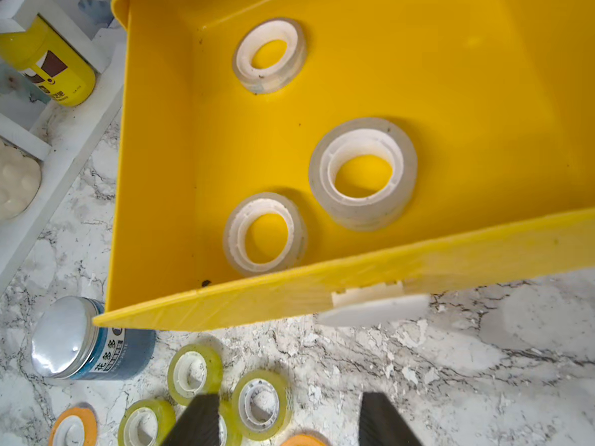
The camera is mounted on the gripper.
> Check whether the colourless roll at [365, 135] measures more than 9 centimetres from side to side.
No.
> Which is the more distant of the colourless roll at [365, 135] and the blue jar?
The blue jar.
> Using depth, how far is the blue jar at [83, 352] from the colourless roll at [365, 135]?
26.6 centimetres.
